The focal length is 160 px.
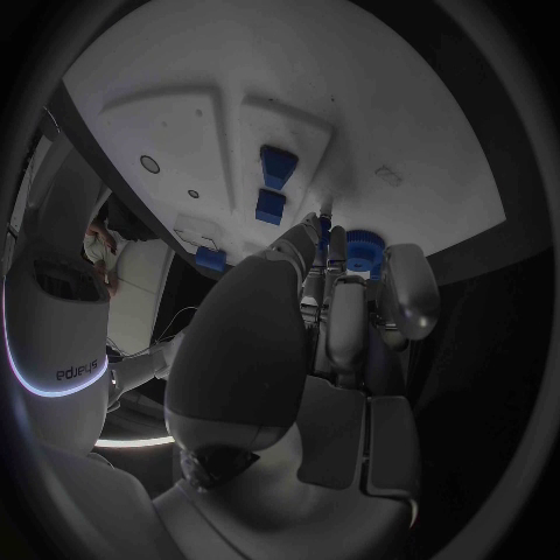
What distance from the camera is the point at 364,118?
6.3 centimetres

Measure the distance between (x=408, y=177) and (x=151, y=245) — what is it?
191.8 cm

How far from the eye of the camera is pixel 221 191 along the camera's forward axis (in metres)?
0.135

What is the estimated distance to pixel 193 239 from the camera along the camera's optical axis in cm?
23.0

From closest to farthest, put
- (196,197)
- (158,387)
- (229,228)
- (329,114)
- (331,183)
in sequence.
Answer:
(329,114) < (331,183) < (196,197) < (229,228) < (158,387)

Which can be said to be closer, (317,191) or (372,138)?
(372,138)

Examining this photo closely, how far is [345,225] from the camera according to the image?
0.155m

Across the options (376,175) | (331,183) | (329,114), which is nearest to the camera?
(329,114)

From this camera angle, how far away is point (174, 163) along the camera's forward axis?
0.106m

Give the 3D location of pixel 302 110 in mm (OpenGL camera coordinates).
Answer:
(11, 76, -69)

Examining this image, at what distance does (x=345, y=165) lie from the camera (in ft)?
0.310

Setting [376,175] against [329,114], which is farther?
[376,175]

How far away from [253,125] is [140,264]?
1.864m

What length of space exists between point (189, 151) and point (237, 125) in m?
0.042

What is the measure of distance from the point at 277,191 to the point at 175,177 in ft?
0.330

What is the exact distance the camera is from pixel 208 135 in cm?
8.3

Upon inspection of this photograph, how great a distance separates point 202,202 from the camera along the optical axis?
15.5 centimetres

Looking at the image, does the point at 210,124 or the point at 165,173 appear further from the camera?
the point at 165,173

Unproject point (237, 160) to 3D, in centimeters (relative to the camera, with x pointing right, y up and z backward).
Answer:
(-3.6, 7.6, -11.0)

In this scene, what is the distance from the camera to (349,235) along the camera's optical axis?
0.159m

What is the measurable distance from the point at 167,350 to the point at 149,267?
1236 mm

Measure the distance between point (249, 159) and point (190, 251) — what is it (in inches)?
13.33

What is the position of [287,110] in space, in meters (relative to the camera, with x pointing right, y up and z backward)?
(0.003, 0.074, -0.068)
